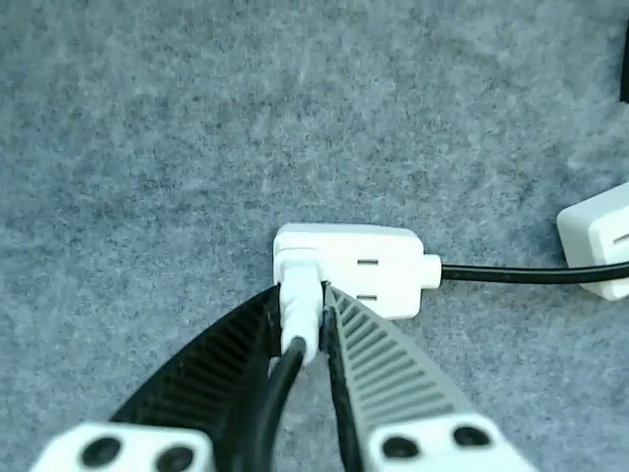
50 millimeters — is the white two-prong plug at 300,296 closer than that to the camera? Nope
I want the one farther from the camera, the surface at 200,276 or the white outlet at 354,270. The surface at 200,276
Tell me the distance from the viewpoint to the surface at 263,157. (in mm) 156 millimeters
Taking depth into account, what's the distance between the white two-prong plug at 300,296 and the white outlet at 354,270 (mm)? 28 millimeters
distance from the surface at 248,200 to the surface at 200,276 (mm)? 34 millimeters
